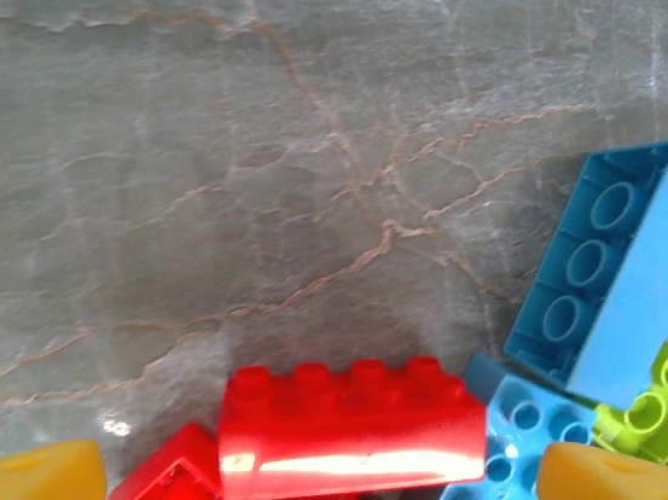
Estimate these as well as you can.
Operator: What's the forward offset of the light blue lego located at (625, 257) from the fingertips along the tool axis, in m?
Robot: ~0.03 metres
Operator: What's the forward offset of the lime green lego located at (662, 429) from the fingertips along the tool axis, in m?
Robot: ~0.04 metres
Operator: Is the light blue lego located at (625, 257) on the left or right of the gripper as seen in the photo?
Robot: right
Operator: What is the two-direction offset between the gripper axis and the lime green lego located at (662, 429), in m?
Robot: right 0.11 metres, down 0.03 metres
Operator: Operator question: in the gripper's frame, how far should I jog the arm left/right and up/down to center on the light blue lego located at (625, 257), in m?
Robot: right 0.07 metres, up 0.03 metres
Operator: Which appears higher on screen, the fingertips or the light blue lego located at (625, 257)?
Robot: the light blue lego located at (625, 257)
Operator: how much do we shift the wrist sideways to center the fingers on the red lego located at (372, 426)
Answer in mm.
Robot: right 12 millimetres
